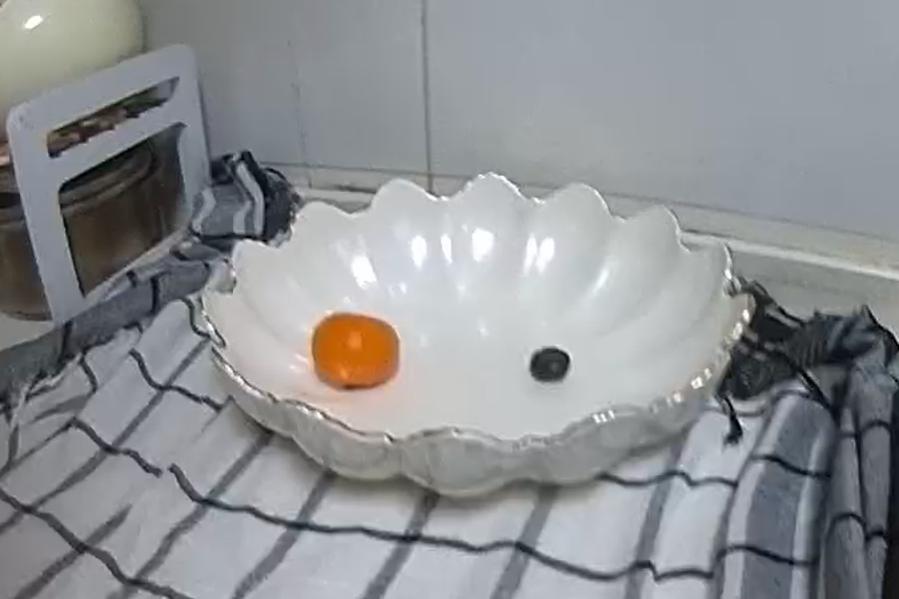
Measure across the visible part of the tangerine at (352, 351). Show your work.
Physical size ≈ 4.8 cm
Opposite edges: (309, 351), (400, 351)
Apparent size = 400 − 309 = 91 px
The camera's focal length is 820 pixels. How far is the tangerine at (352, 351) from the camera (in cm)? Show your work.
Depth = focal length × physical size ÷ apparent size = 820 × 4.8 ÷ 91 = 43.3 cm
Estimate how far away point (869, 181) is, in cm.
47.8
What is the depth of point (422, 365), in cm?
45.2
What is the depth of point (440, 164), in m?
0.559
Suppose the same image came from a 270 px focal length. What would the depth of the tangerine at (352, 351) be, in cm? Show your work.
Depth = focal length × physical size ÷ apparent size = 270 × 4.8 ÷ 91 = 14.2 cm
